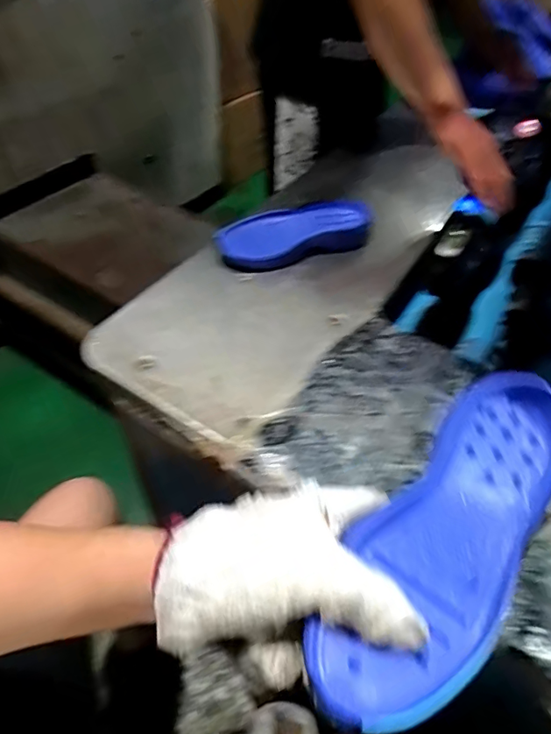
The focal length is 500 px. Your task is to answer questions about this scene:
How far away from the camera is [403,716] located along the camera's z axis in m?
0.232

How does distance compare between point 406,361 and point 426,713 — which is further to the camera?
point 406,361

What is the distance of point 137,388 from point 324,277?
0.851ft

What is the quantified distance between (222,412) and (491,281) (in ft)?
1.435

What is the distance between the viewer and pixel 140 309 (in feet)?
1.821

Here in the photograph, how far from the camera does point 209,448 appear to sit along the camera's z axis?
456mm

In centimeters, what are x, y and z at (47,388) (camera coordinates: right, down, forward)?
(-55.8, 4.8, 129.5)

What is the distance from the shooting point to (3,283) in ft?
3.498

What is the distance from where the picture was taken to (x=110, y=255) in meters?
1.021

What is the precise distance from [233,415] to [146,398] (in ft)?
0.277

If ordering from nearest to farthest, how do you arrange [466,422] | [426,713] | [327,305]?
[426,713] → [466,422] → [327,305]

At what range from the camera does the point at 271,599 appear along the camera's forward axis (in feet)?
0.775

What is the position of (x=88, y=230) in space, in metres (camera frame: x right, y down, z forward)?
(-0.395, -0.291, 1.082)

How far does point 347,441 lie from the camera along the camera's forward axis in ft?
1.478

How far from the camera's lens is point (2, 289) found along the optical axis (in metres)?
1.079

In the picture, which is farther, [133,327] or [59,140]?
[59,140]

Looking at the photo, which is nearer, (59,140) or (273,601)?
(273,601)

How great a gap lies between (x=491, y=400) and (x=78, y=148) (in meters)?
1.233

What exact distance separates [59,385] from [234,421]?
958 millimetres

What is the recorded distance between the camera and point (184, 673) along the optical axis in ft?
2.894

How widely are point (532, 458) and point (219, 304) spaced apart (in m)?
0.369

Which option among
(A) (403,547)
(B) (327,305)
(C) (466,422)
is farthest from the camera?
(B) (327,305)

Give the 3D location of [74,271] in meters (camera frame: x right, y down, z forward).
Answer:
(-0.389, -0.190, 1.004)
